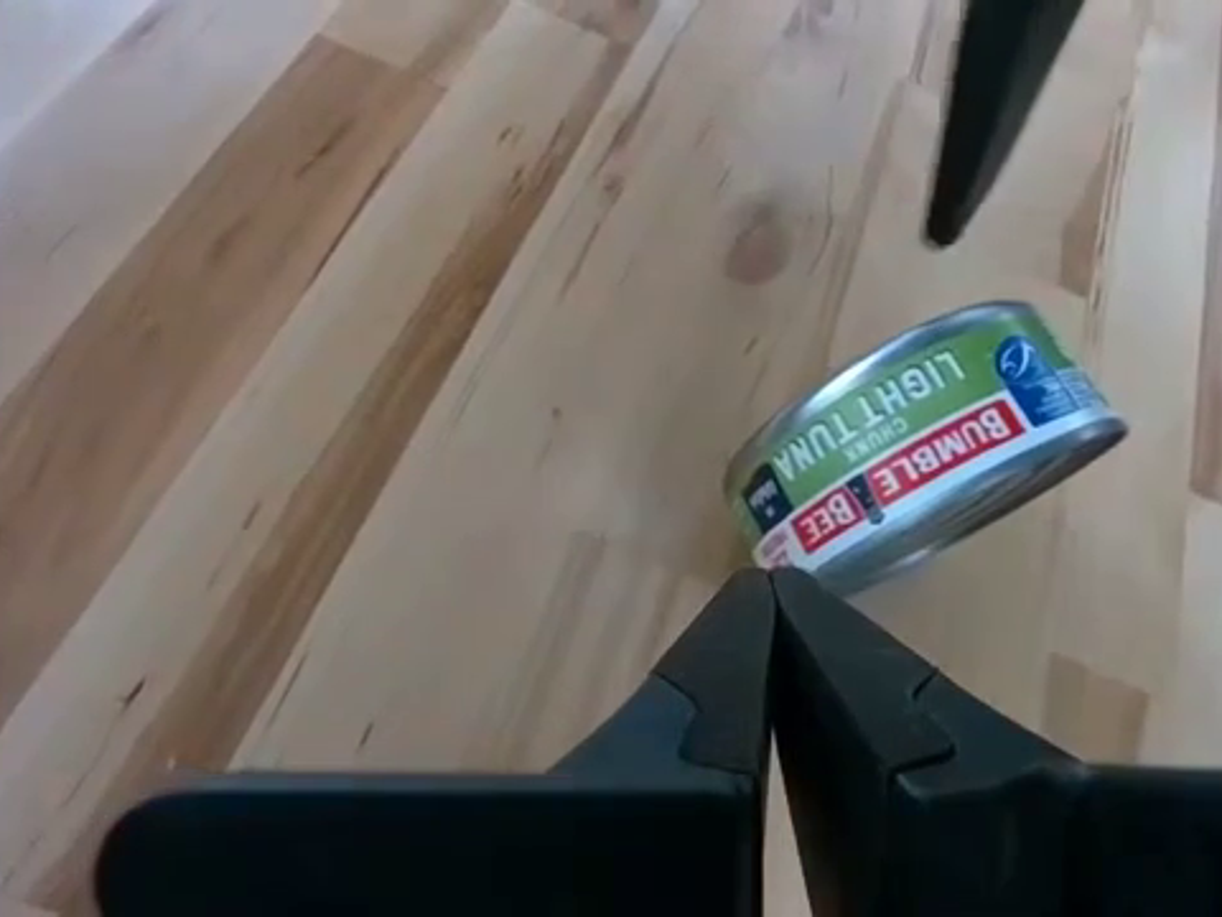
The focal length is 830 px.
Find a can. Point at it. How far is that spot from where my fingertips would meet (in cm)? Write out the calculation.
Where the fingertips would meet: at (777, 610), depth: about 11.0 cm
Can: at (963, 419), depth: about 15.1 cm
Forward = object depth - fingertip depth = 15.1 - 11.0 = 4.1 cm
Right of the fingertips: about 3.8 cm
Down from the fingertips: about -2.8 cm
Total distance = sqrt(forward^2 + right^2 + down^2) = sqrt(4.1^2 + 3.8^2 + (-2.8)^2) = 6.3 cm
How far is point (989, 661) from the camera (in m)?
0.22
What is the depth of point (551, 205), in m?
0.25
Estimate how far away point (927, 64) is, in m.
0.31
